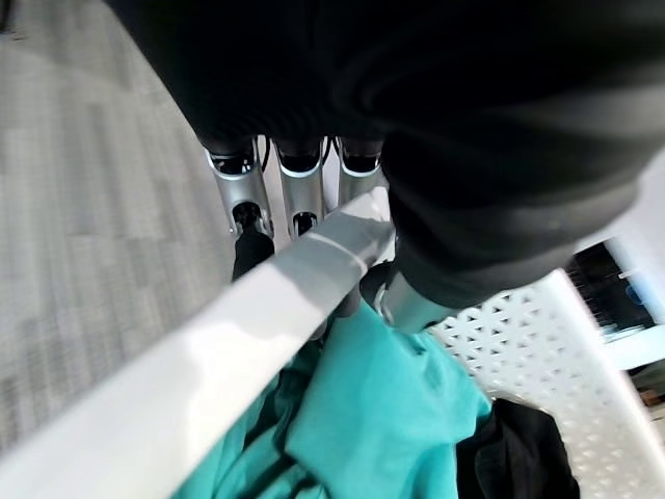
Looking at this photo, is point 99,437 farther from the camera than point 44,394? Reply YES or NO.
NO
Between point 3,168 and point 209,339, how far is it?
I get 829 mm.
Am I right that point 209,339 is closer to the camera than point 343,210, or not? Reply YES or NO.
YES
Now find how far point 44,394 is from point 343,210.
About 643 mm.
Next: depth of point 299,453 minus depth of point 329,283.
About 31 mm.
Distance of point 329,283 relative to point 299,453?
Roughly 76 mm in a straight line.
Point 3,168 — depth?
That's 606 mm.
